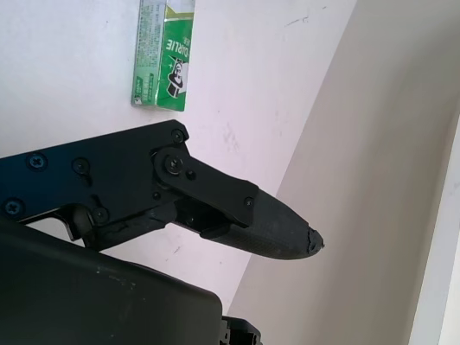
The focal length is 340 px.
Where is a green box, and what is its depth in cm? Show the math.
Pixel: (166, 21)
Edge pixels: (137, 51), (188, 55)
Size in pixels = √((188 - 137)² + (55 - 51)²) = 51 px
Real size ≈ 4.2 cm
Depth = focal length · real size / size in pixels = 340 · 4.2 / 51 = 28.0 cm
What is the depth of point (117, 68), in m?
0.256
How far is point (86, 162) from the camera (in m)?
0.077
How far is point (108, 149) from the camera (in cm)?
7.9
